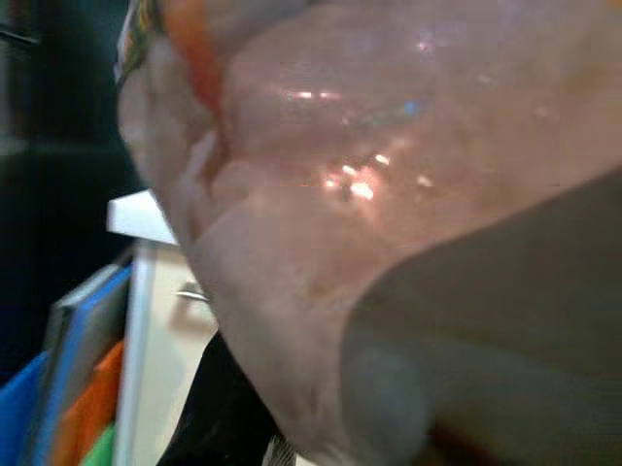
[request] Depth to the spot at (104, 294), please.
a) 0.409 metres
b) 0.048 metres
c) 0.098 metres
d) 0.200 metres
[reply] a) 0.409 metres
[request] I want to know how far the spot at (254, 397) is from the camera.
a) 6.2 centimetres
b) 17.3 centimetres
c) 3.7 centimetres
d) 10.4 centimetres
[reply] a) 6.2 centimetres
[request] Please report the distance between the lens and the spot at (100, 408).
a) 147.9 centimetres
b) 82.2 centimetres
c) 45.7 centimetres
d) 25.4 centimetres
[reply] c) 45.7 centimetres
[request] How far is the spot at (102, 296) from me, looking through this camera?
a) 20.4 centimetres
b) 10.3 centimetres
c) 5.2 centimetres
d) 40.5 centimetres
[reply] d) 40.5 centimetres
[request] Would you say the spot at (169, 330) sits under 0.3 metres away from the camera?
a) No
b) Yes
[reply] a) No
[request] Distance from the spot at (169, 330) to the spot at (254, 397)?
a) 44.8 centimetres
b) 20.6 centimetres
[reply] a) 44.8 centimetres
